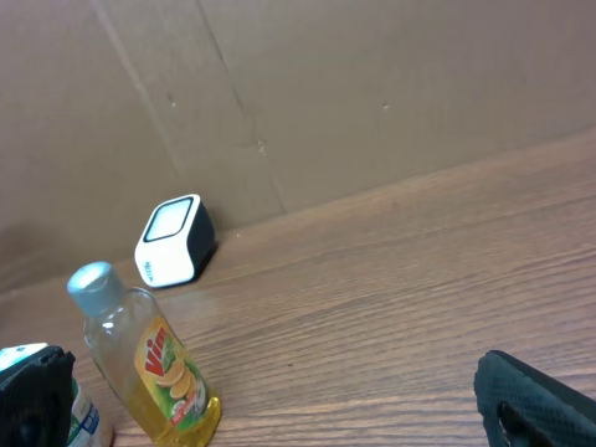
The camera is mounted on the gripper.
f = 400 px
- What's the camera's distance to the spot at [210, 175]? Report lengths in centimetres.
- Roughly 65.3 centimetres
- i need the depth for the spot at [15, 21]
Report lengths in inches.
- Roughly 22.7 inches
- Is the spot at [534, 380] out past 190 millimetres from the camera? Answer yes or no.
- No
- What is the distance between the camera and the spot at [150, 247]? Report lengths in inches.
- Roughly 22.0 inches
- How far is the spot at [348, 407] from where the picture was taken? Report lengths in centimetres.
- Roughly 30.1 centimetres
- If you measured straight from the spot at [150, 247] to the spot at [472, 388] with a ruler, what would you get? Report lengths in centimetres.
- Roughly 43.6 centimetres
